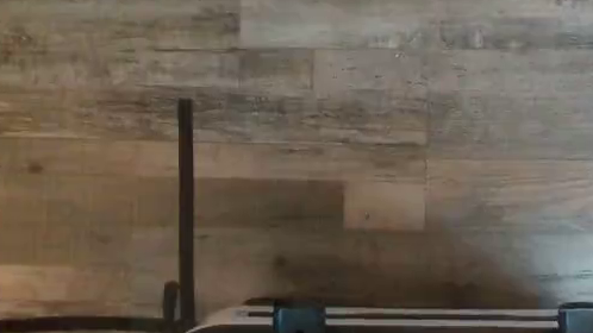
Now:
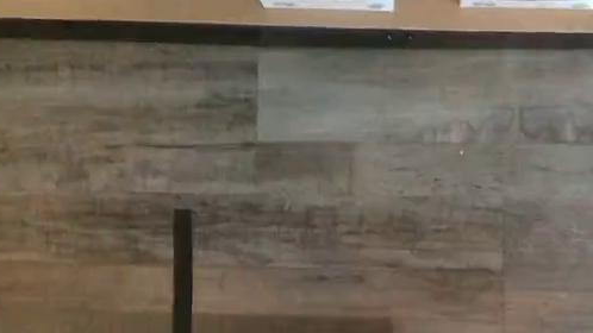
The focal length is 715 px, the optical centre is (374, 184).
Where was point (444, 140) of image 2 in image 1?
[384, 47]
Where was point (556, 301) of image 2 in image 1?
[465, 166]
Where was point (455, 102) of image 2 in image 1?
[392, 17]
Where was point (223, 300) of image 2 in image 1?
[216, 167]
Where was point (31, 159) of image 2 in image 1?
[66, 60]
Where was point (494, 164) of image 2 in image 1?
[421, 65]
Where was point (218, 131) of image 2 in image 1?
[210, 38]
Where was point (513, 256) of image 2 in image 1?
[434, 133]
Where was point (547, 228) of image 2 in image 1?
[459, 113]
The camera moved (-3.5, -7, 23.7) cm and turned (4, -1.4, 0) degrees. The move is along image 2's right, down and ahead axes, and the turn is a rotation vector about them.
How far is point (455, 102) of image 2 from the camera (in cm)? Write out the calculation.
Same point in image 1: (392, 17)
Lens distortion: small
Corrected for the turn = (392, 17) rotated by (-4, 1.4, 0) degrees = (409, 69)
Parallax in x = 409 - 455 = -46 px
Pixels from centre = 409 - 374 = 35 px
Depth = (focal length * move right - pixels from centre * move ahead) / parallax = (715 * (-3.5) - 35 * 23.7) / (-46) = (-2502.5 - 829.5) / (-46) = -3332 / (-46) = 72.4 cm
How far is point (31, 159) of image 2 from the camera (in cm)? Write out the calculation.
Same point in image 1: (66, 60)
Lens distortion: small
Corrected for the turn = (66, 60) rotated by (-4, 1.4, 0) degrees = (89, 112)
Parallax in x = 89 - 31 = 58 px
Pixels from centre = 89 - 374 = -285 px
Depth = (focal length * move right - pixels from centre * move ahead) / parallax = (715 * (-3.5) - (-285) * 23.7) / 58 = (-2502.5 - (-6754.5)) / 58 = 4252 / 58 = 73.3 cm
